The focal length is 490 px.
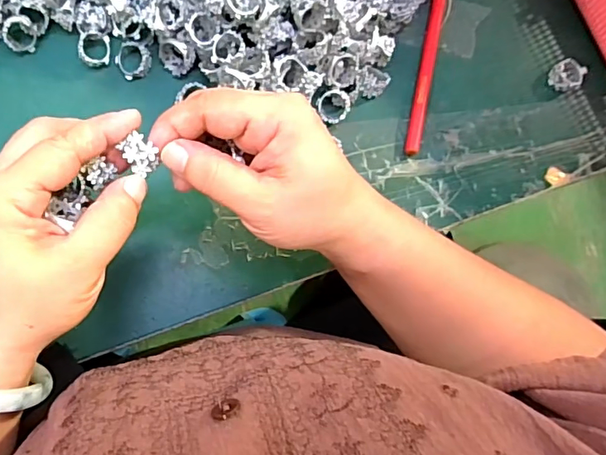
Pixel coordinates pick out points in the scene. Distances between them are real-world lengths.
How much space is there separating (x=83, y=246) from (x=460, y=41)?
324mm

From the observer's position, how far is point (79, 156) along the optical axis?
20.7 cm

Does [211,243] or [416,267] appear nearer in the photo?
[416,267]

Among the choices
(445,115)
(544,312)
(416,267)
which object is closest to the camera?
(416,267)

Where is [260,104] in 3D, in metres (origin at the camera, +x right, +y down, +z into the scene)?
(-0.021, -0.054, 0.224)

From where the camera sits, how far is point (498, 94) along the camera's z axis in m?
0.406

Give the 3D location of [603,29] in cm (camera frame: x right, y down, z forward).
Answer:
(21.0, -13.9, 40.8)

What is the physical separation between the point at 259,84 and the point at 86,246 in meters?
0.174

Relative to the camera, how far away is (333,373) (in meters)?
0.216

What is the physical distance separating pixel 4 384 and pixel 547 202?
1.260 m

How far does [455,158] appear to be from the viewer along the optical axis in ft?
1.264

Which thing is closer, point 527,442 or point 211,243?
point 527,442

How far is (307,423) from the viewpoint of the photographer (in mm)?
194

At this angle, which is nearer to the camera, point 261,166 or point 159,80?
point 261,166

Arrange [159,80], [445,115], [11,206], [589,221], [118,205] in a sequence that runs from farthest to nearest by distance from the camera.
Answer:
[589,221], [445,115], [159,80], [118,205], [11,206]

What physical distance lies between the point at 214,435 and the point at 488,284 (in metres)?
0.180

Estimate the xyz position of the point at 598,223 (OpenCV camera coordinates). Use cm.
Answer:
(65.5, -0.2, 125.4)

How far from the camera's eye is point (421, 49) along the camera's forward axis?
392 millimetres

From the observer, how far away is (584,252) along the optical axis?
1.255 meters

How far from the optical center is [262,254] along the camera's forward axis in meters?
0.339

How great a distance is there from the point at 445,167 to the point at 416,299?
139 millimetres

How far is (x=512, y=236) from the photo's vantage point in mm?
1252
